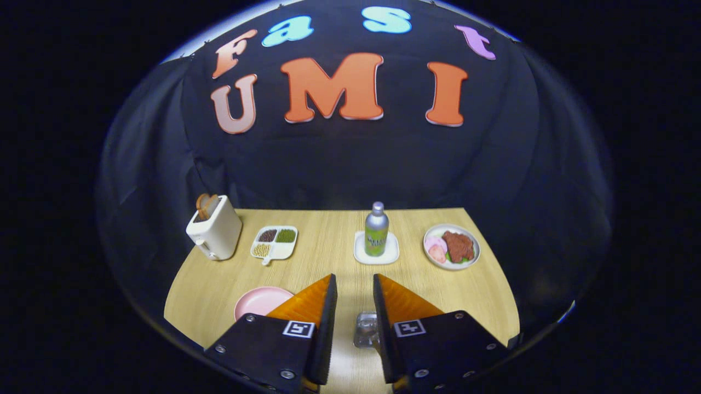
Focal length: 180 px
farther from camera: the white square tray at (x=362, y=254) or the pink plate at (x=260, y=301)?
The white square tray.

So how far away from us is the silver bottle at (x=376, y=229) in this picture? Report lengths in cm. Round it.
About 42 cm.

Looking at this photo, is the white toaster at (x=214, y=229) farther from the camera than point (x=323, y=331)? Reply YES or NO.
YES.

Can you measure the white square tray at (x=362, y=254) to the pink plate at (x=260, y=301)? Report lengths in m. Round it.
About 0.33 m.

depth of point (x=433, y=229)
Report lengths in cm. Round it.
About 54 cm.

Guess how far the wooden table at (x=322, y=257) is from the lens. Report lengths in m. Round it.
About 0.51 m.

